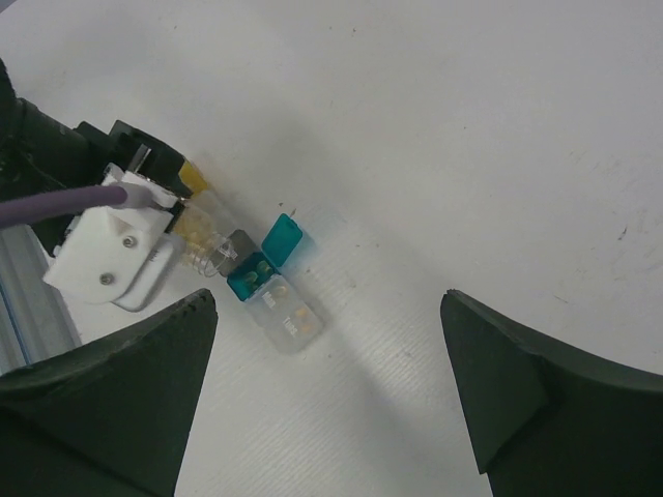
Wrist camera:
- camera range to the point at 203,192: 0.378 m
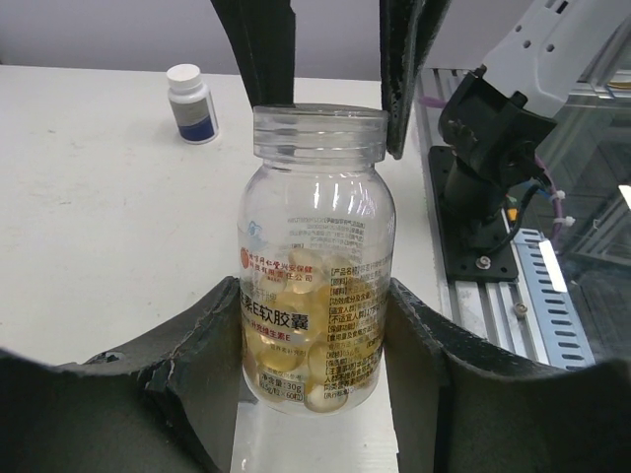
- camera range to the point at 81,285: 0.373 m
